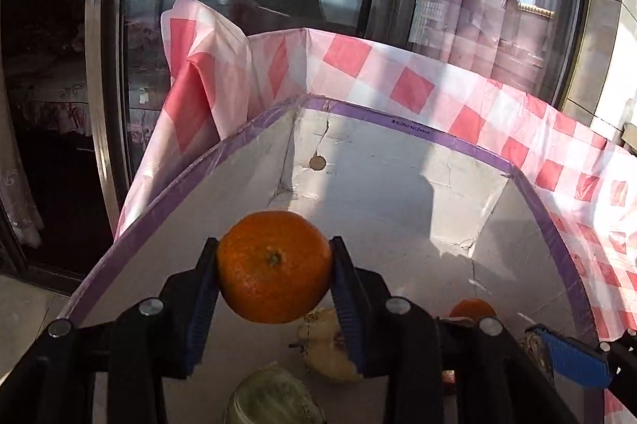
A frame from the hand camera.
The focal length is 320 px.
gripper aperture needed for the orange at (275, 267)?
3.8 cm wide.
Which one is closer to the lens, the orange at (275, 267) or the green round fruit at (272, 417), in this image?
The orange is the nearer one.
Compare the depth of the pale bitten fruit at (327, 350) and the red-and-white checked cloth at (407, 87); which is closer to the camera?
The pale bitten fruit.
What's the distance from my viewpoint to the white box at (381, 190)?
33.2 cm, roughly.
